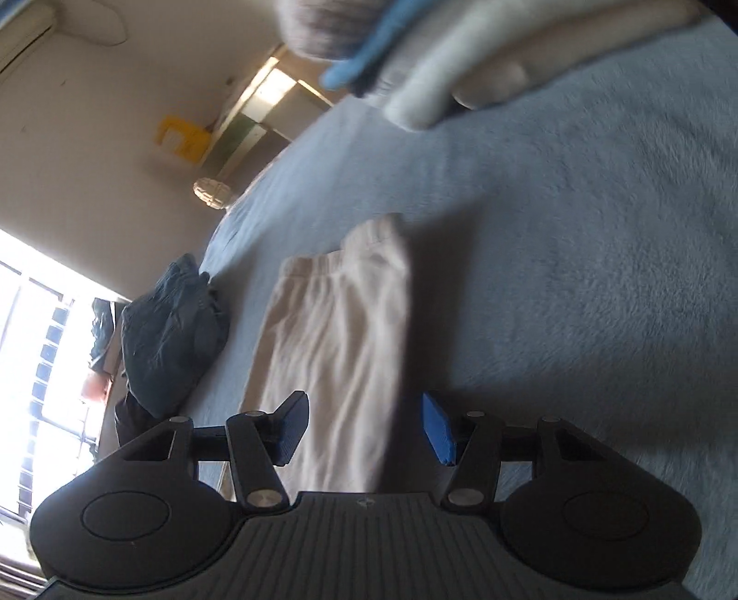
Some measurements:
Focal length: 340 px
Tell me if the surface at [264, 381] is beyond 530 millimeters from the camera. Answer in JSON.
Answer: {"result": false}
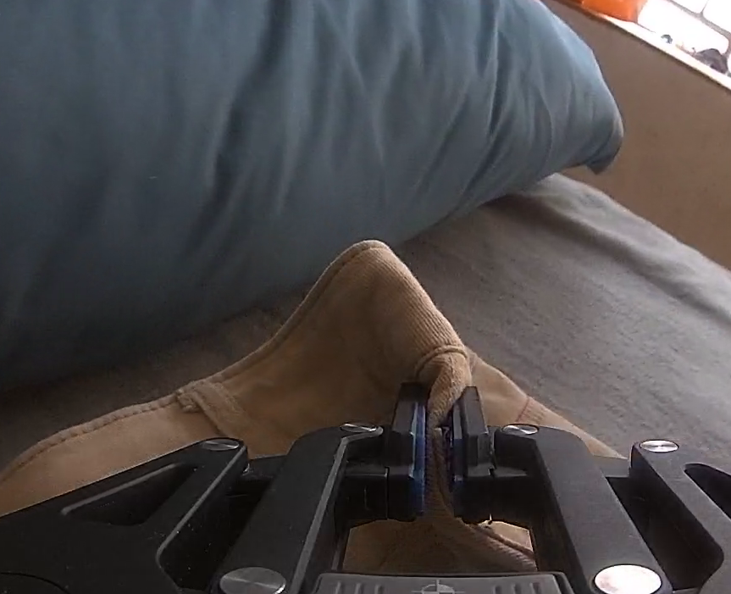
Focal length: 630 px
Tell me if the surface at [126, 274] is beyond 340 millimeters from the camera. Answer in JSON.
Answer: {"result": false}
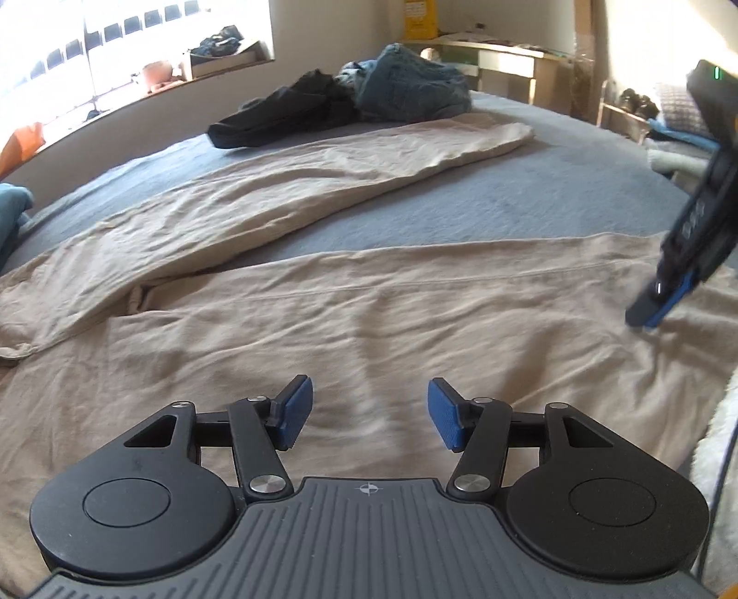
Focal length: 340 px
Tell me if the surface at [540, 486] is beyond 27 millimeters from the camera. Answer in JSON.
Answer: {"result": true}
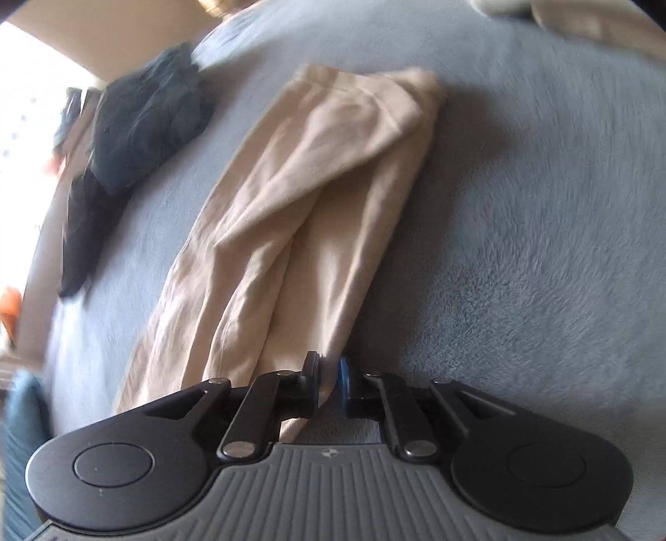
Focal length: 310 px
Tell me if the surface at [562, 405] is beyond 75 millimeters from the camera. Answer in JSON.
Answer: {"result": true}
